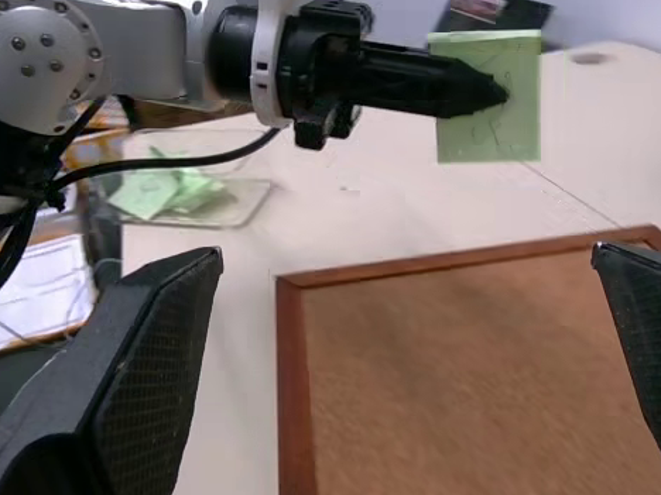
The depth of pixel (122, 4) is twenty-five centimetres.
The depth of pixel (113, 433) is six centimetres.
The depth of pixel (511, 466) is twenty-six centimetres.
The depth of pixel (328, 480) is twenty-seven centimetres.
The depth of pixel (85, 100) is twenty-seven centimetres.
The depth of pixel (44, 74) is twenty-five centimetres.
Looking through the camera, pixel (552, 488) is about twenty-five centimetres away.
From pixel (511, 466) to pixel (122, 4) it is twenty-eight centimetres.
